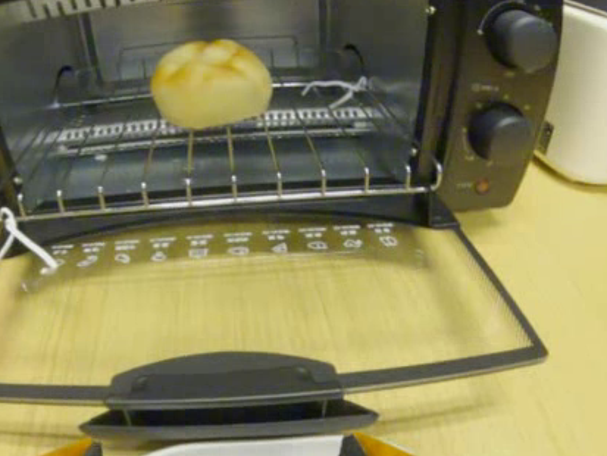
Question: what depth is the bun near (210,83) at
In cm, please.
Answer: That's 24.3 centimeters.

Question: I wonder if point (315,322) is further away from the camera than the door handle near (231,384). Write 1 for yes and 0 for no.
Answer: 1

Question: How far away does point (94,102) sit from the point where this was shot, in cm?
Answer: About 34.9 centimeters from the camera.

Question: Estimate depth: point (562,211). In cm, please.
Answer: About 33.8 centimeters from the camera.

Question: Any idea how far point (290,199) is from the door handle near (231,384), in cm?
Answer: Approximately 14.4 centimeters.

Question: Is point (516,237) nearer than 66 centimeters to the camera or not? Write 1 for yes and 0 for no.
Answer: 1

